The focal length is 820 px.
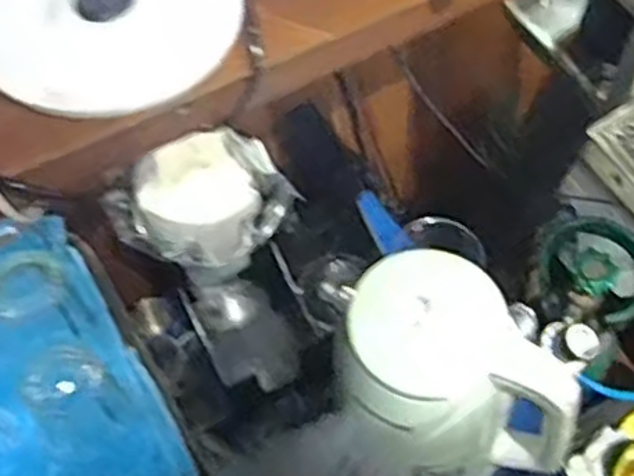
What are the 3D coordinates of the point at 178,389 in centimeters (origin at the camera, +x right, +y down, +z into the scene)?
(-14.3, 15.6, 90.0)

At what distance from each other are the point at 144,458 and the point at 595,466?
69.0 centimetres

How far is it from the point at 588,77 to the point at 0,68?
1.438 ft

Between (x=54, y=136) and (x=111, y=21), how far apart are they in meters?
0.084

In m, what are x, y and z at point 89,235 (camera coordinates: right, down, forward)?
(-0.249, -0.006, 0.938)

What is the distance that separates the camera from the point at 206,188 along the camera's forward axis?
81.4cm

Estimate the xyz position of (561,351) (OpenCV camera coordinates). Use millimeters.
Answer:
(274, 127, 913)

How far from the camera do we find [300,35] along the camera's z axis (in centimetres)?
52.7

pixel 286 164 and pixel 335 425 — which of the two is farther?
pixel 286 164

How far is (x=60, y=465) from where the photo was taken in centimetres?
71.4

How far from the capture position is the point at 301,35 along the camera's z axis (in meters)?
0.527

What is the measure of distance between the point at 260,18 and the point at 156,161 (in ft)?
1.064

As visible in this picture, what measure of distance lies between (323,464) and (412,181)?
0.543 meters

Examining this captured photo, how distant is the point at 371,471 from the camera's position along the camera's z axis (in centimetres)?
70.0

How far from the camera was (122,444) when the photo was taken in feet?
2.399

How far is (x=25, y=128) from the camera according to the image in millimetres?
490

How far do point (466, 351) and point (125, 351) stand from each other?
0.307 metres

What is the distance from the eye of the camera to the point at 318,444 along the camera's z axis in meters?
0.702

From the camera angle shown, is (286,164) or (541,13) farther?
(286,164)

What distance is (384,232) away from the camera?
886mm
